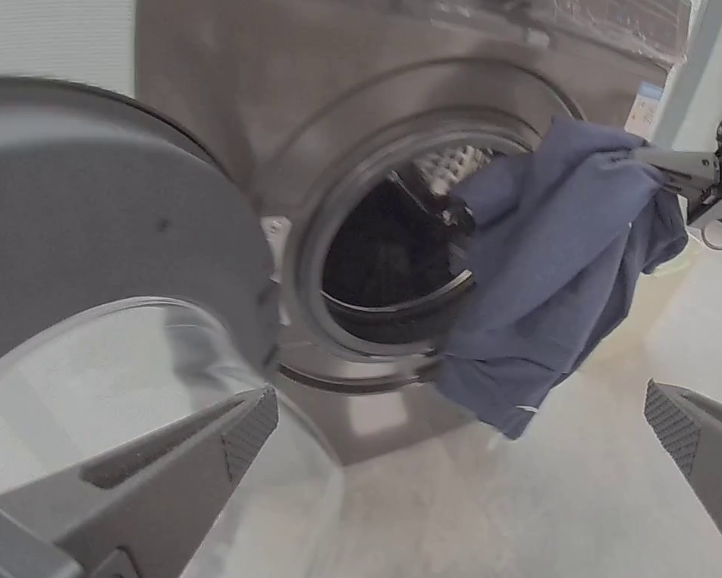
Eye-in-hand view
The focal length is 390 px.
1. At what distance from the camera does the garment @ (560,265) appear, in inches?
Its depth is about 11.1 inches.
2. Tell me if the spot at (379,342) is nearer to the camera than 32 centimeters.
Nope.
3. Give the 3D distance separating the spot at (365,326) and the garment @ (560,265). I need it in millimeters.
My estimate is 301 millimeters.
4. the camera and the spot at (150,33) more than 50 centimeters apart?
Nope.
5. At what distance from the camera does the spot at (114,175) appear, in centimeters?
Approximately 12.9 centimeters.
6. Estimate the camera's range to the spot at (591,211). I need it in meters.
0.259 meters, roughly.
